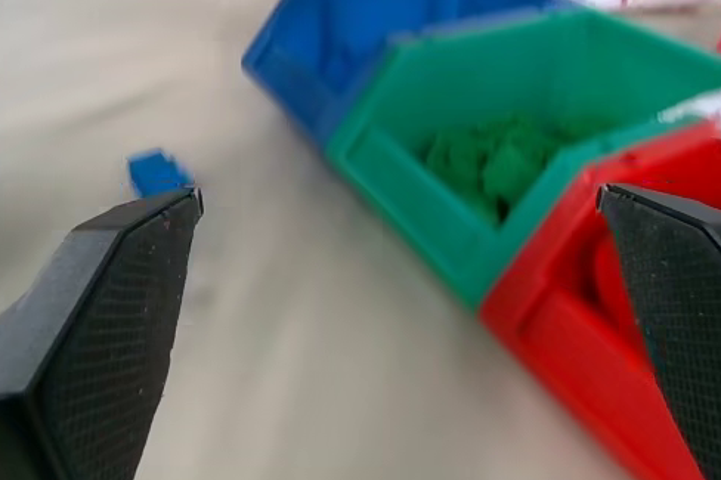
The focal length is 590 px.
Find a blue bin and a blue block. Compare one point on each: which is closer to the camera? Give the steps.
Blue bin: pixel (325, 40), depth ~ 38.4 cm
Blue block: pixel (154, 170), depth ~ 29.3 cm
Comparison: 29.3 < 38.4
Closer to the camera: blue block
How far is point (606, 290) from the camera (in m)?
0.186
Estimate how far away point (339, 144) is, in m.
0.282
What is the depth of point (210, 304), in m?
0.240
